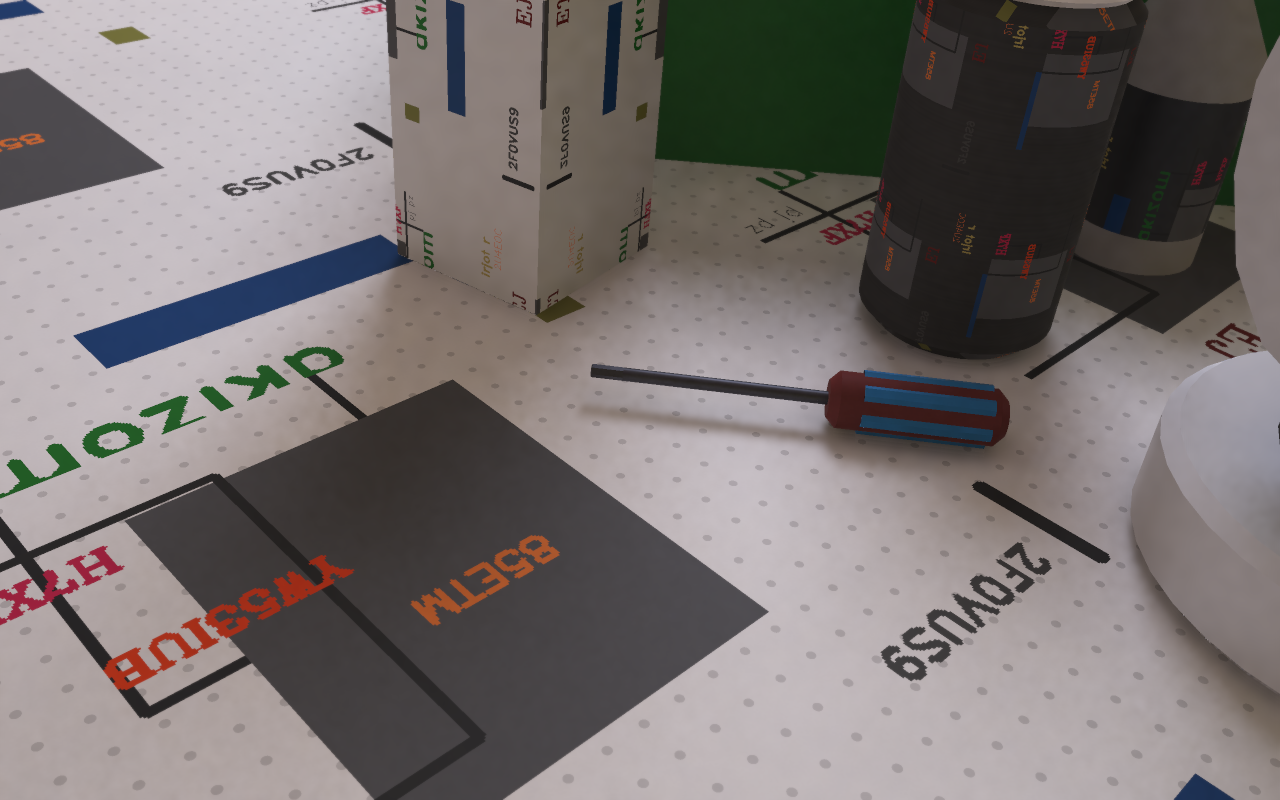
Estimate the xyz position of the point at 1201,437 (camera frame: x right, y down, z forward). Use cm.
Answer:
(15.1, 1.0, 32.9)

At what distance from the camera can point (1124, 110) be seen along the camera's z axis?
0.454 meters

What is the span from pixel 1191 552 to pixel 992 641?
2.20 inches

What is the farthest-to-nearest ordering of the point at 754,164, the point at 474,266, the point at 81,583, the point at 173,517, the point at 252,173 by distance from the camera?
the point at 754,164 → the point at 252,173 → the point at 474,266 → the point at 173,517 → the point at 81,583

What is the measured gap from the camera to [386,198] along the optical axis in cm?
48.6

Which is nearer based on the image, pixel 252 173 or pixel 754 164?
pixel 252 173

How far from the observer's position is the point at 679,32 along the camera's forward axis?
1.651 ft

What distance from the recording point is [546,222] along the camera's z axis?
0.404 meters

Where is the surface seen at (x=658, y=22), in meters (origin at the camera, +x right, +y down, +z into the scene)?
(0.006, -0.128, 0.414)

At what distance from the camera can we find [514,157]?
39.4 centimetres

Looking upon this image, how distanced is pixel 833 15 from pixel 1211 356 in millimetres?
198

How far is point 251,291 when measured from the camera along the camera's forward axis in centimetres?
42.2

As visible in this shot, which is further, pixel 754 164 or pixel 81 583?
pixel 754 164

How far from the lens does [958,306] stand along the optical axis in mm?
401

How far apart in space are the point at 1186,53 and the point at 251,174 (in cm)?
35.7

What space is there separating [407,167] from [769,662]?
0.731 feet

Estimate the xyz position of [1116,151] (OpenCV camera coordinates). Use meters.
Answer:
(0.180, -0.094, 0.461)

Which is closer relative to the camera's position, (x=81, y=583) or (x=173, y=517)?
(x=81, y=583)

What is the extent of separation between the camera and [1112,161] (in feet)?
1.522

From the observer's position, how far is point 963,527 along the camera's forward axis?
346 millimetres

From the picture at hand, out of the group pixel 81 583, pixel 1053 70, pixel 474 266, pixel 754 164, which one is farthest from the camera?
pixel 754 164

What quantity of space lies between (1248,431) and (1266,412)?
13mm

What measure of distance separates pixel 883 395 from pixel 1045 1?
0.396 ft
